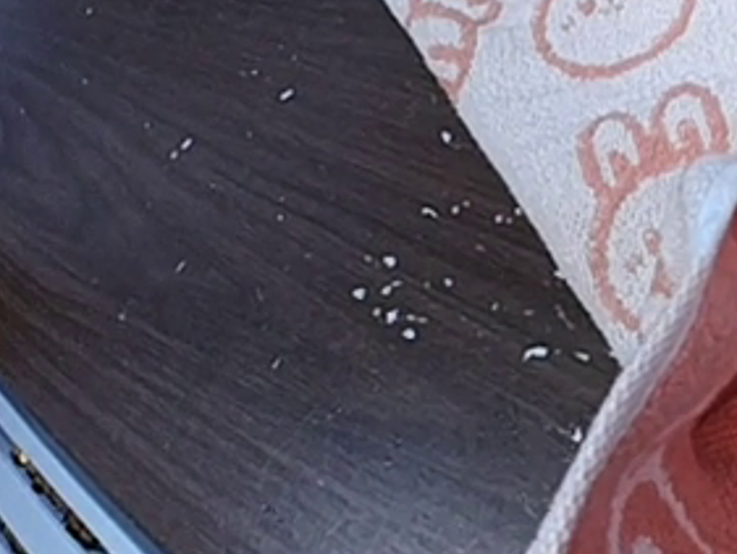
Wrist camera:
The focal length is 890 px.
Operator: Tell me which of pixel (x=48, y=403) and pixel (x=27, y=179) is more distant from the lens.
Robot: pixel (x=27, y=179)
Operator: Estimate depth: pixel (x=599, y=185). In m, please. Number only.
Robot: 0.218
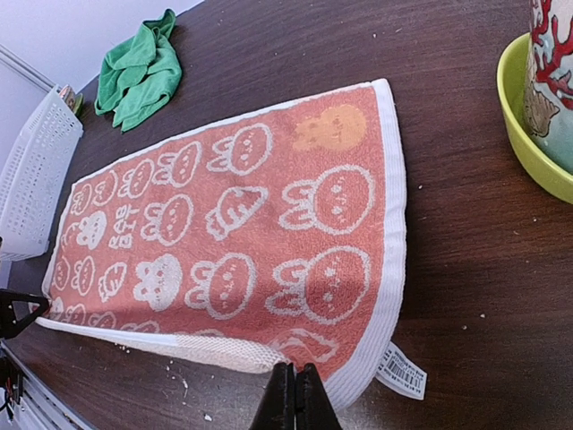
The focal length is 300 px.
Operator: Tell me which of pixel (x=95, y=219) and pixel (x=229, y=230) is more distant from the lens.
Robot: pixel (x=95, y=219)
Operator: Estimate depth: pixel (x=521, y=154). In m, please. Number only.
Robot: 0.124
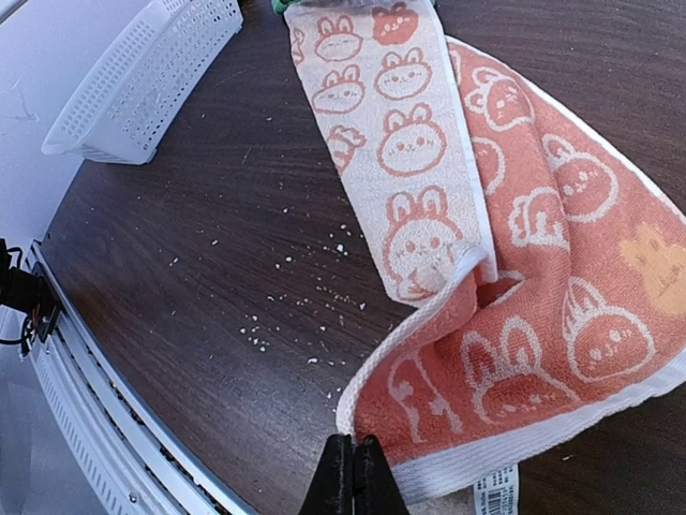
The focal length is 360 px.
Operator: Tell me which of pixel (x=587, y=184) and pixel (x=273, y=318) is more distant from the lens.
Robot: pixel (x=273, y=318)
Operator: Estimate depth: pixel (x=390, y=384). In m, please. Number only.
Robot: 0.125
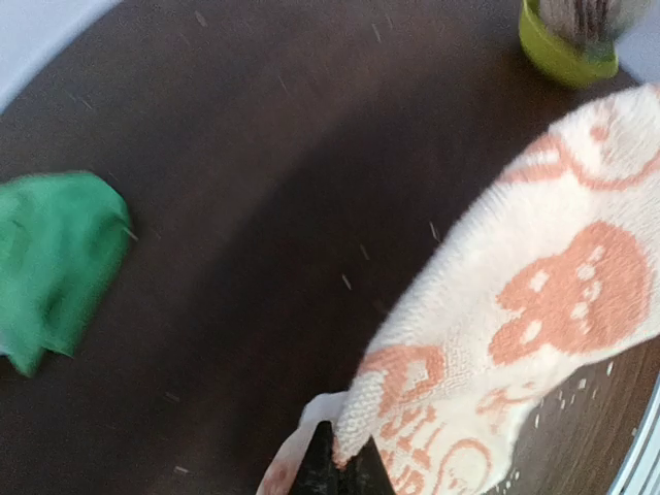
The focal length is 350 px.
Operator: Tell me which of pixel (x=453, y=40) and pixel (x=163, y=135) is more distant from the lens.
Robot: pixel (x=453, y=40)
Operator: Estimate depth: pixel (x=296, y=245). In m, please. Number only.
Robot: 0.211
